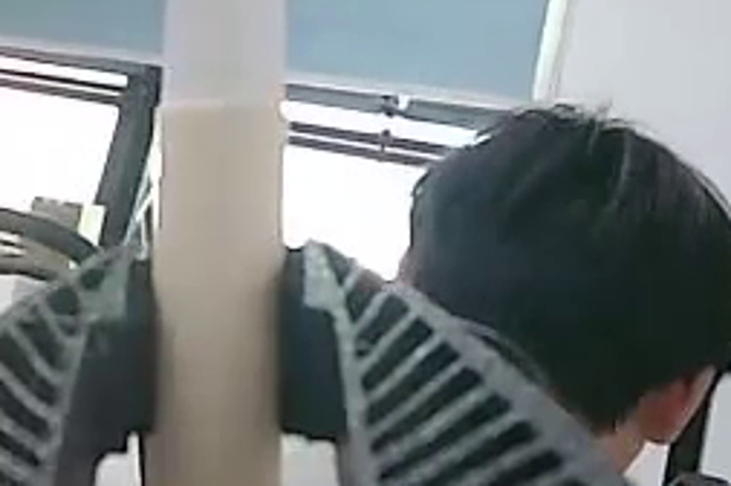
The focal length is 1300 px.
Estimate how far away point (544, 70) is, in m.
2.258
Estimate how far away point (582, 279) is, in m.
0.717
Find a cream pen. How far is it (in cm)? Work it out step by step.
Pixel: (223, 122)
Edge pixels: (160, 345), (272, 347)
Size in the image = sqrt((272 - 160)^2 + (347 - 345)^2) = 112 px
Actual size ≈ 1.2 cm
Distance from the camera = focal length * actual size / size in the image = 1300 * 1.2 / 112 = 13.9 cm
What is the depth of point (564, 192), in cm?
73.6
